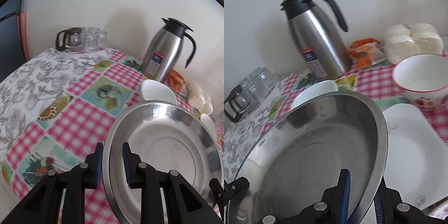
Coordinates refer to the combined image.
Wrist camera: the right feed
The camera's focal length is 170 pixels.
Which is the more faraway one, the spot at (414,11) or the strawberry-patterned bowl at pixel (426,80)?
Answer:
spot at (414,11)
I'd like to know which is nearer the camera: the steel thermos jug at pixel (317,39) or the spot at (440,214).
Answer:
spot at (440,214)
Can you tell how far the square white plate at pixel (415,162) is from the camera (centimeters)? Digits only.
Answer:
21
